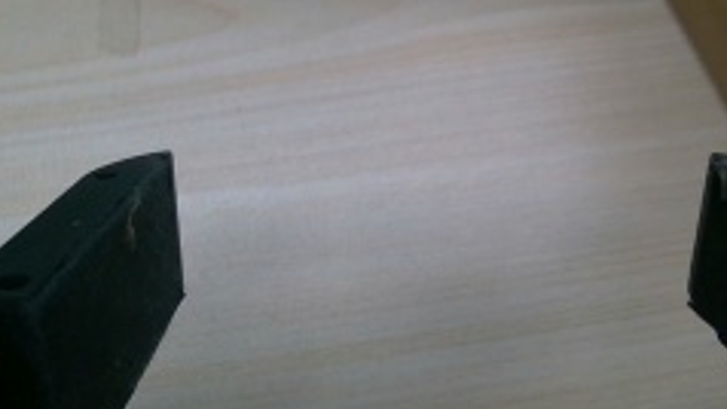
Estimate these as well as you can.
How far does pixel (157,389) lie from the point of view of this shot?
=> Approx. 12.4 cm
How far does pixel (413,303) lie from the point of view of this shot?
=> Approx. 13.3 cm
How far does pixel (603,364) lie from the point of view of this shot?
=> Approx. 13.0 cm
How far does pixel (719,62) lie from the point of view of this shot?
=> Approx. 15.9 cm
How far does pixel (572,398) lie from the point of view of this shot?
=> Approx. 12.7 cm
